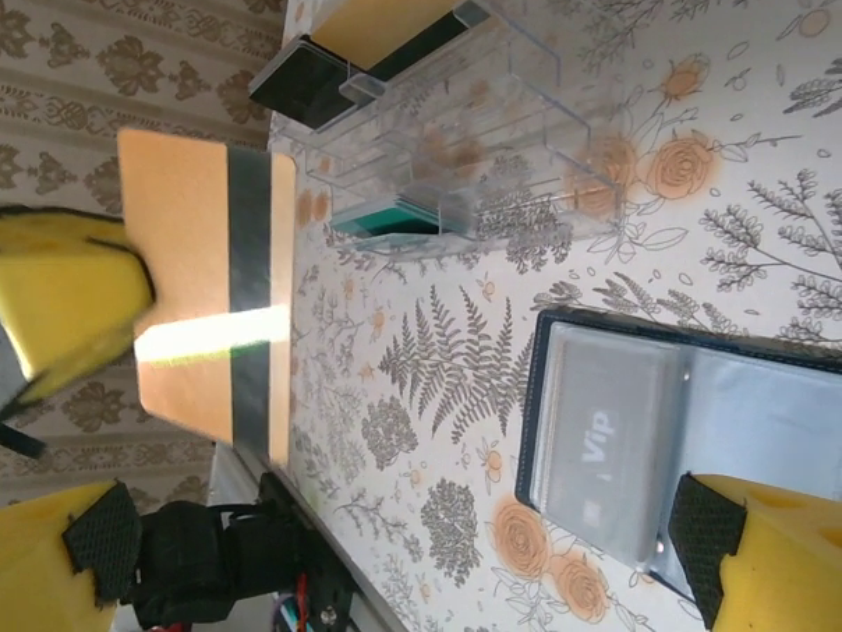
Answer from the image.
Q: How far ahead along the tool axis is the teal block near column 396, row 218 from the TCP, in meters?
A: 0.253 m in the pointing direction.
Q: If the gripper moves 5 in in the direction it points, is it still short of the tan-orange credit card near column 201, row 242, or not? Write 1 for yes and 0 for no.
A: 0
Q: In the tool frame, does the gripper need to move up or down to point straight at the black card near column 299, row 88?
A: Go up.
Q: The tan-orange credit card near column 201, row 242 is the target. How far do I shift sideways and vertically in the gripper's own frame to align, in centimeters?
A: It's 5.1 cm left and 2.6 cm up.
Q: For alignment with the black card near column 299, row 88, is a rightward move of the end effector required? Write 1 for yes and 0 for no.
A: 0
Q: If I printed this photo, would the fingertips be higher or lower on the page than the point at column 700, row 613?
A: In the photo, the fingertips appear higher than the point at column 700, row 613.
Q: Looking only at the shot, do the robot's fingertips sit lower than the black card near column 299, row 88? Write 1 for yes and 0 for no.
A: 1.
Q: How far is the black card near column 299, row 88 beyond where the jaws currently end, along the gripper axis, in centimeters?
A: Estimated 27.6 cm.
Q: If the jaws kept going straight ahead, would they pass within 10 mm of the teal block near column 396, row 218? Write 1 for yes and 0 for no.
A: 0
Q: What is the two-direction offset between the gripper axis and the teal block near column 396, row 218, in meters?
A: It's 0.001 m left and 0.026 m down in the gripper's frame.
